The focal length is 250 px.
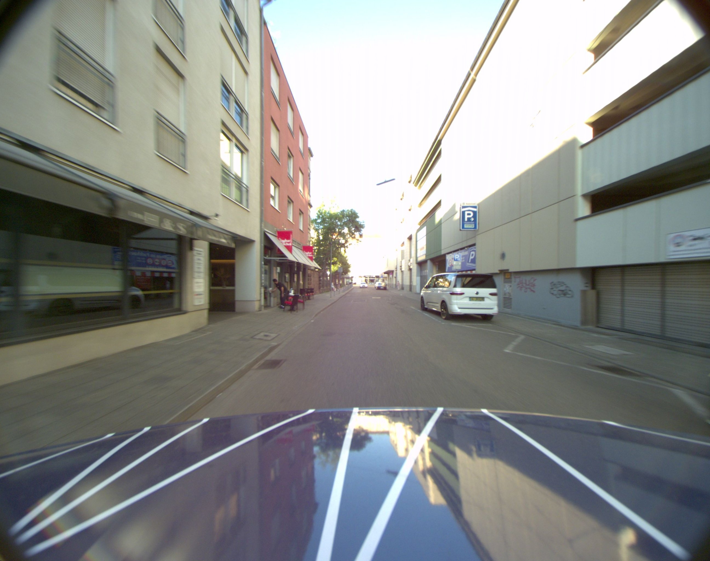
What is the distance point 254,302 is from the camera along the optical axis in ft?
34.2

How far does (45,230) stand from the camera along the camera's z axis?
6.25m

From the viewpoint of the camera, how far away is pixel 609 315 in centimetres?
796

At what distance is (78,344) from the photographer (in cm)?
400

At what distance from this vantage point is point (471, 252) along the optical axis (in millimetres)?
16762

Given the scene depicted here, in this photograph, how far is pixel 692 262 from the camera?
5342 mm

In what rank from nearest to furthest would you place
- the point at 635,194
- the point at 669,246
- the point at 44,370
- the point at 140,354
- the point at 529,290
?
1. the point at 44,370
2. the point at 140,354
3. the point at 669,246
4. the point at 635,194
5. the point at 529,290

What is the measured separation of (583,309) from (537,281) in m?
2.18

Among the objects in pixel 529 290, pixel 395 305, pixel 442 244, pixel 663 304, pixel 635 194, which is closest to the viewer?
pixel 663 304

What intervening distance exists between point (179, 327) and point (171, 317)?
31cm

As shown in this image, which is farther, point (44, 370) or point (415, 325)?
point (415, 325)

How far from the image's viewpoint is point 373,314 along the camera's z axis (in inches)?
481

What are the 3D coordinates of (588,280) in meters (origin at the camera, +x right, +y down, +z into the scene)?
(7.71, -0.09, 8.29)

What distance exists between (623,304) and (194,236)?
1147 centimetres

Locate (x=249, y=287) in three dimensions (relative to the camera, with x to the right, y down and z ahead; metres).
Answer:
(-4.49, 0.18, 10.44)

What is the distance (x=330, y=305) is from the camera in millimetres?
16607

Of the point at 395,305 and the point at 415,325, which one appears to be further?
the point at 395,305

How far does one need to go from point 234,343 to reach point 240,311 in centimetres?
444

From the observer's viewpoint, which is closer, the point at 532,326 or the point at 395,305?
the point at 532,326

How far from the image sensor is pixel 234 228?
880 centimetres

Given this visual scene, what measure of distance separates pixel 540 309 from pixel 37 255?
52.6 ft

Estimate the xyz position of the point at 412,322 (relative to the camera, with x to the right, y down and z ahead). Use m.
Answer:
(2.22, 1.55, 9.88)

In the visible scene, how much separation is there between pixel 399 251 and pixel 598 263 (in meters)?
40.2
